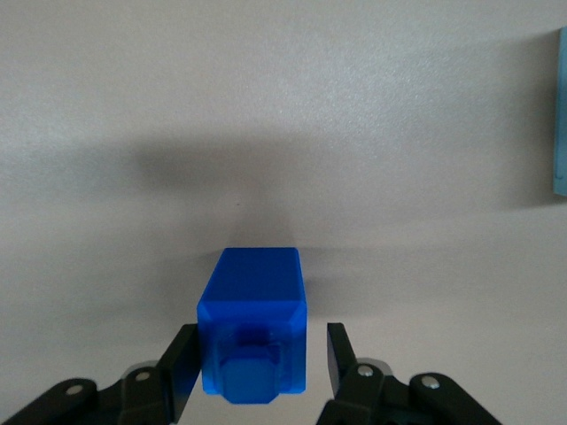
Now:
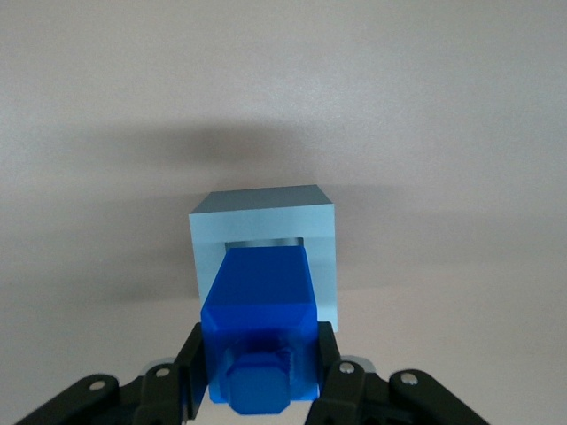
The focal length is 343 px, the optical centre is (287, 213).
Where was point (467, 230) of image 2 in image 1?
out of view
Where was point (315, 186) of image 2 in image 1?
out of view
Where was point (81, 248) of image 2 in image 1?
[350, 138]
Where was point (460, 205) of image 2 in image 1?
out of view
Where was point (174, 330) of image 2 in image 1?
[471, 263]
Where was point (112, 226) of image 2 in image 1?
[401, 98]
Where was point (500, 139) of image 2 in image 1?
out of view
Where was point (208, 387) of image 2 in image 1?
on the gripper
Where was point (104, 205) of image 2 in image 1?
[392, 65]
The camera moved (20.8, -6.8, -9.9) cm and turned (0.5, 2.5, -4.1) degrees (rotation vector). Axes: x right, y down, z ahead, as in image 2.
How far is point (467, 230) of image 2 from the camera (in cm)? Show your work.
Same point in image 1: out of view, so can't triangulate
Estimated depth ≈ 30.5 cm
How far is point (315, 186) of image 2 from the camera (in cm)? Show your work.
Same point in image 1: out of view, so can't triangulate
Estimated depth ≈ 28.0 cm
